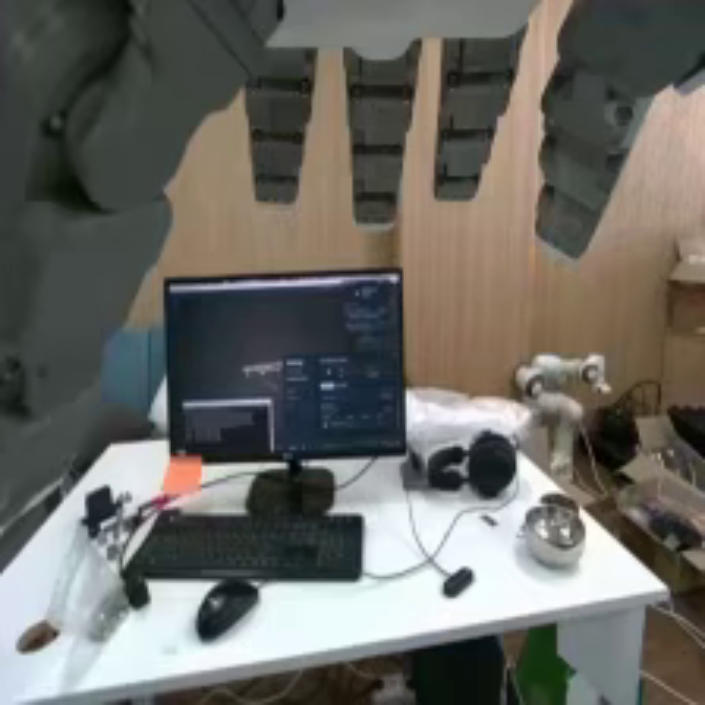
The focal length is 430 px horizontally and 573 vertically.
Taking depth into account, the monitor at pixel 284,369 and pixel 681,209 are 10.9 ft apart.
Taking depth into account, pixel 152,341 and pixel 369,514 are 6.8 ft apart.
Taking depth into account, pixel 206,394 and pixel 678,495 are 7.2 ft apart.
